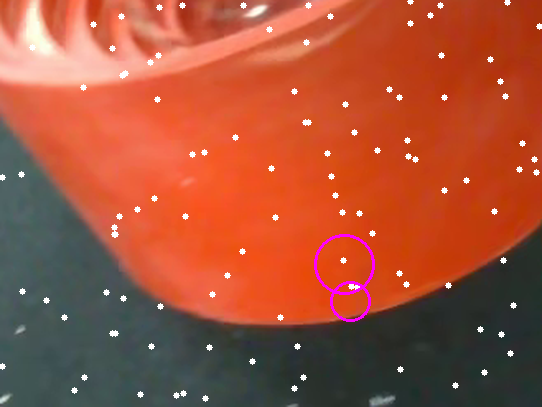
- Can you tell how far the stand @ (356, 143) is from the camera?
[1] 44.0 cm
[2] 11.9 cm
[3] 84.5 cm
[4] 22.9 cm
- [2]
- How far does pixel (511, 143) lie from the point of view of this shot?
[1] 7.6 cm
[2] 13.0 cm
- [2]
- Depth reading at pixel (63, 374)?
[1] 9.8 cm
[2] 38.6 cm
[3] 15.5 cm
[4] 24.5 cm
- [3]
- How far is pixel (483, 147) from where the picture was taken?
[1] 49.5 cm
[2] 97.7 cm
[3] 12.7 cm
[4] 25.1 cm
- [3]
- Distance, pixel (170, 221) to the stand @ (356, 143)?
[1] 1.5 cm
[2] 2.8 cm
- [2]
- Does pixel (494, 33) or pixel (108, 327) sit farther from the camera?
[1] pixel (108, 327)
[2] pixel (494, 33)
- [1]
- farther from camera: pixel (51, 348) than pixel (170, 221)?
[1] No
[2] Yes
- [2]
